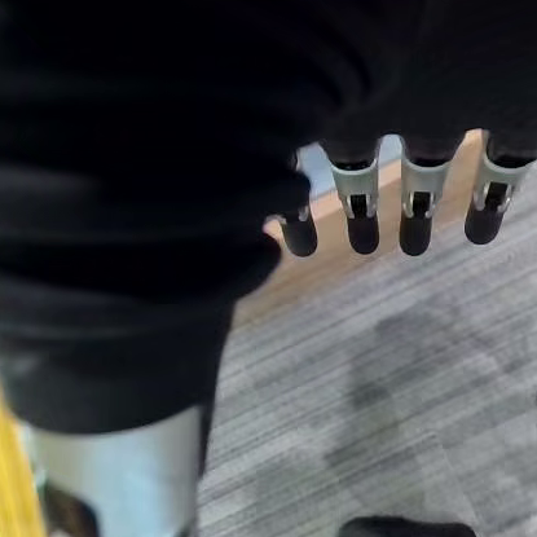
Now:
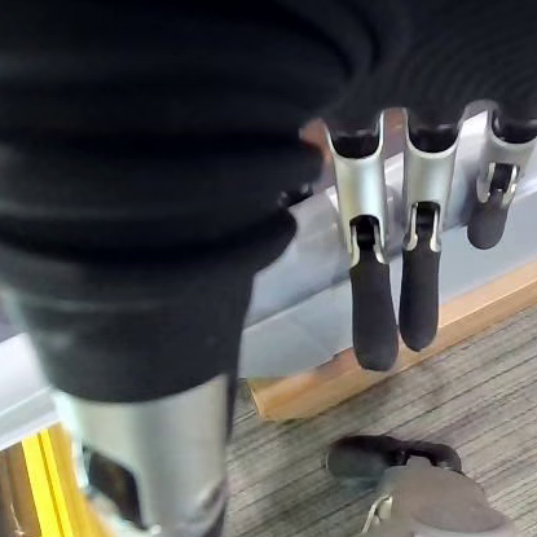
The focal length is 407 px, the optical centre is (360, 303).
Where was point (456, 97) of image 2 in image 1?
on the gripper
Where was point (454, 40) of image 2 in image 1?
on the gripper
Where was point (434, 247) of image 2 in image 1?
moved
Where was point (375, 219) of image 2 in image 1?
moved
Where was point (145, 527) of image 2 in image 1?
on the gripper
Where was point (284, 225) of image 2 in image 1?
on the gripper
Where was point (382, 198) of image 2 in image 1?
moved
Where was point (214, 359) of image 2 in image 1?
on the gripper
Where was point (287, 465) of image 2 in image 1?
hidden
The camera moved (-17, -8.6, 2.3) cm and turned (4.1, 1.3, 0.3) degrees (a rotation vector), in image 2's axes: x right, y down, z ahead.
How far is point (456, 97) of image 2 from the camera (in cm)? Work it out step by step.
In image 1: it moves with the camera, so can't triangulate
Estimated depth: about 8.1 cm
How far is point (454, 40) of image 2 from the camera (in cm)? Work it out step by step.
In image 1: it moves with the camera, so can't triangulate
Estimated depth: about 6.7 cm
